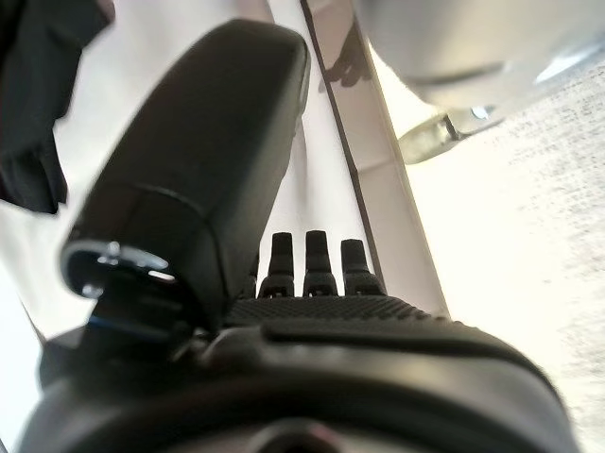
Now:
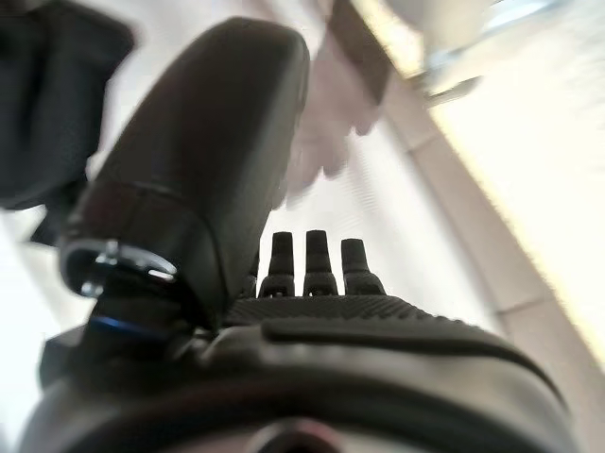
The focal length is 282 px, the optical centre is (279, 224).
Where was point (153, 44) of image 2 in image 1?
[120, 26]
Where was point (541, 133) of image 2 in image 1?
[481, 174]
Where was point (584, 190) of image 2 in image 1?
[502, 231]
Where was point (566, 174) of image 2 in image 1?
[491, 214]
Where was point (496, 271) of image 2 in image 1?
[408, 287]
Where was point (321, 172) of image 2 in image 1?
hidden
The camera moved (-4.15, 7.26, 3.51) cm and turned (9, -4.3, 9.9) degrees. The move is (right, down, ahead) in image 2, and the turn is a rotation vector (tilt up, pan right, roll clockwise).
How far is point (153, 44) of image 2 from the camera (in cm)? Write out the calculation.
In image 1: (120, 26)
Lens distortion: small
Without the rotation = (120, 26) rotated by (-9, 4.3, -9.9) degrees = (134, 116)
Shift in y = 116 - 44 = 72 px
Pixels from centre = 116 - 224 = -108 px
Depth = (focal length * move down - pixels from centre * move ahead) / shift = (282 * 7.26 - (-108) * 3.51) / 72 = (2047.32 - (-379.08)) / 72 = 2426.4 / 72 = 33.7 cm
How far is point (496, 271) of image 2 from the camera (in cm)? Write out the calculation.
In image 1: (408, 287)
Lens distortion: small
Without the rotation = (408, 287) rotated by (-9, 4.3, -9.9) degrees = (455, 311)
Shift in x = 455 - 496 = -41 px
Pixels from centre = 455 - 279 = 176 px
Depth = (focal length * move right - pixels from centre * move ahead) / shift = (282 * (-4.15) - 176 * 3.51) / (-41) = (-1170.3 - 617.76) / (-41) = -1788.06 / (-41) = 43.6 cm
